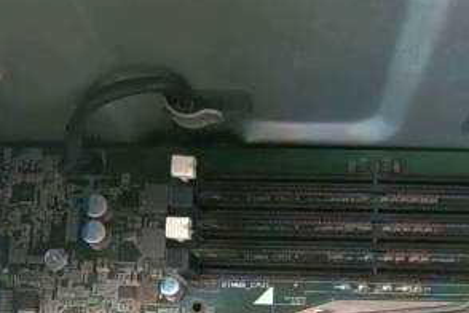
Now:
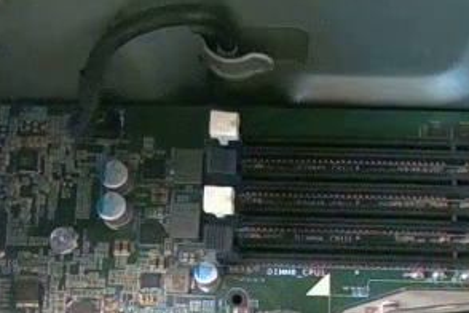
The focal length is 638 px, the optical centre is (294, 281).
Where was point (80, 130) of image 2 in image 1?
[68, 169]
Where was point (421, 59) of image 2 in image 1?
[344, 111]
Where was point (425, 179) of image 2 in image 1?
[352, 208]
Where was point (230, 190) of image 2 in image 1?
[187, 220]
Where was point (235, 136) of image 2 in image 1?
[192, 175]
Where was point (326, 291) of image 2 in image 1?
[270, 300]
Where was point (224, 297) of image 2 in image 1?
[186, 306]
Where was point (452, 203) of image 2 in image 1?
[375, 227]
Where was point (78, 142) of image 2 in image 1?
[68, 178]
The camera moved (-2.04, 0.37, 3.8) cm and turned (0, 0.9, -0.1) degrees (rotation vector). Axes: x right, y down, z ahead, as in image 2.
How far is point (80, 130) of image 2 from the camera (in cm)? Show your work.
Match in image 1: (68, 169)
Lens distortion: small
With the camera's turn undone = (68, 169) rotated by (0, -0.9, 0.1) degrees = (57, 168)
Disparity in y = 168 - 130 = 38 px
Pixels from centre = 168 - 281 = -113 px
Depth = (focal length · move down - pixels from centre · move ahead) / disparity = (638 · 0.37 - (-113) · 3.8) / 38 = (236.06 - (-429.4)) / 38 = 665.46 / 38 = 17.5 cm
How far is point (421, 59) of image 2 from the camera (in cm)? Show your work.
Match in image 1: (344, 111)
Lens distortion: small
With the camera's turn undone = (344, 111) rotated by (0, -0.9, 0.1) degrees = (334, 111)
Disparity in x = 334 - 421 = -87 px
Pixels from centre = 334 - 294 = 40 px
Depth = (focal length · move right - pixels from centre · move ahead) / disparity = (638 · (-2.04) - 40 · 3.8) / (-87) = (-1301.52 - 152) / (-87) = -1453.52 / (-87) = 16.7 cm
